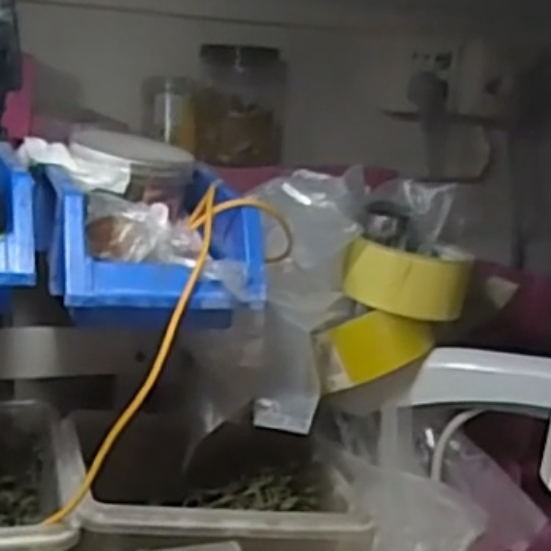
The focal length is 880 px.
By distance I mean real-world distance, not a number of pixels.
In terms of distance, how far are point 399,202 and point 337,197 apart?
5.5cm

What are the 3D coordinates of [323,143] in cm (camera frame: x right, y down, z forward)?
(5.3, -14.8, 99.5)

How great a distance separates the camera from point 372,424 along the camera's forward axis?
649 mm

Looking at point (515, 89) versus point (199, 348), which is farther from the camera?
point (515, 89)

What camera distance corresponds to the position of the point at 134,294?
0.502 metres

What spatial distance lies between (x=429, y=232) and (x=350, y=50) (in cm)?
40.7

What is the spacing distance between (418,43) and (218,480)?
0.566 m

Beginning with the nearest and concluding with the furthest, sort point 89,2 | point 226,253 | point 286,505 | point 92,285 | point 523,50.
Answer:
point 92,285 < point 226,253 < point 286,505 < point 89,2 < point 523,50

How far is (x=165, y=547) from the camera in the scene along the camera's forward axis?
0.534 m

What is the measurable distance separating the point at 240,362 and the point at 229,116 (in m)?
0.347

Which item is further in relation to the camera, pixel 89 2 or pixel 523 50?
pixel 523 50

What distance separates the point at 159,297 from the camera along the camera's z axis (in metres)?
0.507

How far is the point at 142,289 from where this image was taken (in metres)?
0.507

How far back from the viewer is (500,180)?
1078 mm

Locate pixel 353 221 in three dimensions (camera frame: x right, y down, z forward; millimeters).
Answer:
(53, -37, 607)

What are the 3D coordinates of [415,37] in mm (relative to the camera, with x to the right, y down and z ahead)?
(156, -267, 994)

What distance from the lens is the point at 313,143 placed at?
0.994m

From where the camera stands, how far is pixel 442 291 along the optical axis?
610 mm

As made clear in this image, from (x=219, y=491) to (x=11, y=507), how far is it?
0.151 m

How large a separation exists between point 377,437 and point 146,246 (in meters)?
0.238

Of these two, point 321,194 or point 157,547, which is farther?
point 321,194

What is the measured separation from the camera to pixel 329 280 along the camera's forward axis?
2.103 ft

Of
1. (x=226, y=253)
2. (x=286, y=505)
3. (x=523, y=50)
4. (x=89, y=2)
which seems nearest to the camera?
(x=226, y=253)
